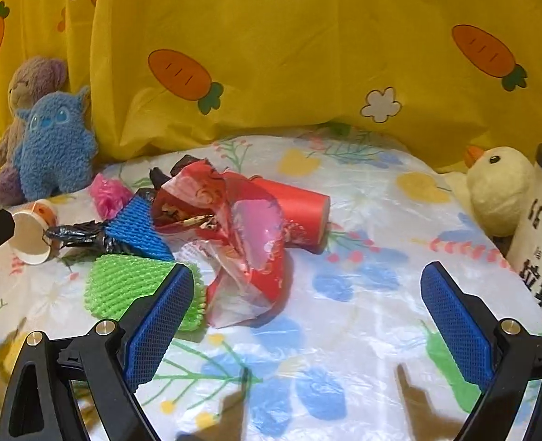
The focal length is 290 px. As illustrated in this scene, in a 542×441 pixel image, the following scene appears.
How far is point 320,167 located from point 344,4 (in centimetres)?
23.8

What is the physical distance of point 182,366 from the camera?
185 mm

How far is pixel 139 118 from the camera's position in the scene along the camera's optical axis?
446 millimetres

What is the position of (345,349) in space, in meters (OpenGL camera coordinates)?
(0.051, -0.095, -0.188)

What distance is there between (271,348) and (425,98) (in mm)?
436

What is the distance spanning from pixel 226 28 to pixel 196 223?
337 millimetres

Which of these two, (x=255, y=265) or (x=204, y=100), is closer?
(x=255, y=265)

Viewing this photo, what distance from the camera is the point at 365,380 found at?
0.164 m

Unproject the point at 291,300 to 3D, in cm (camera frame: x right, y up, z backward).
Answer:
(1.6, -6.7, -23.4)

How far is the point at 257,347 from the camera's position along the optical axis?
7.81 inches

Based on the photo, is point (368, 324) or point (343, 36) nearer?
point (368, 324)

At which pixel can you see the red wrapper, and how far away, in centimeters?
[234, 230], 20.7 centimeters

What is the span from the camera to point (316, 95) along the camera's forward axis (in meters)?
0.404

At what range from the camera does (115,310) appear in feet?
0.658

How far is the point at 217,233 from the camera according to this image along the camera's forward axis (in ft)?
0.690

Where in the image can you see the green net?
(132,284)

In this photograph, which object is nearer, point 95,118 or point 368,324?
point 368,324

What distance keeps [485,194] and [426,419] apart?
1.079 ft

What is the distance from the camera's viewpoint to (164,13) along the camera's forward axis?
38.7cm

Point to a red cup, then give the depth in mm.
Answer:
(303,212), 263 mm

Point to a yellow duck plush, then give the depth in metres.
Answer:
(497,183), 0.306 metres

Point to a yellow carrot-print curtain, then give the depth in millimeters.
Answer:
(308, 26), 325 millimeters
